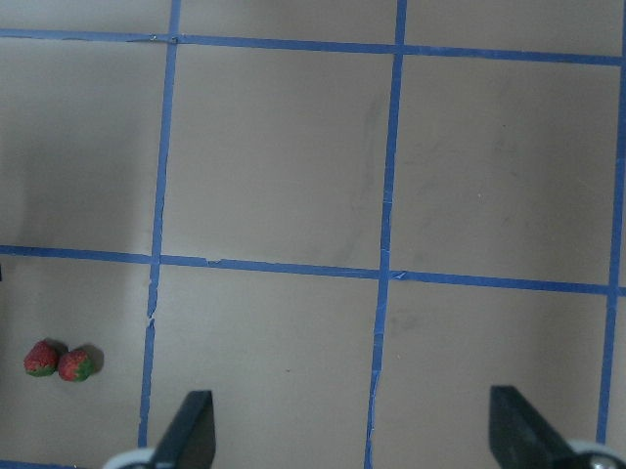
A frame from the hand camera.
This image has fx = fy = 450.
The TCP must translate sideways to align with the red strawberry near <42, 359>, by 29.6 centimeters left.
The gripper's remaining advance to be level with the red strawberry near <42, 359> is 29.6 centimeters.
